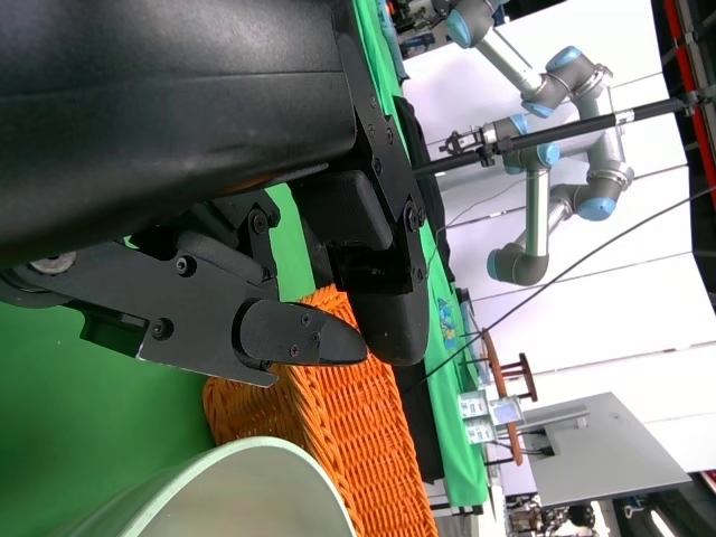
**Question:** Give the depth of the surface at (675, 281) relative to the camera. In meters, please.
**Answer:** About 1.946 meters.

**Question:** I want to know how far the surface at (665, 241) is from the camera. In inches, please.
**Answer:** Its depth is about 76.1 inches.

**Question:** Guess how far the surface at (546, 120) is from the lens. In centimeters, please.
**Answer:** I'd estimate 175.0 centimeters.

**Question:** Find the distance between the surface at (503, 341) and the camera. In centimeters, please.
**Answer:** About 211.7 centimeters from the camera.

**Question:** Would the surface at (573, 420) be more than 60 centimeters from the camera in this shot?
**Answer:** Yes

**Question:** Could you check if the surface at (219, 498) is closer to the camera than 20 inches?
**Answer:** Yes

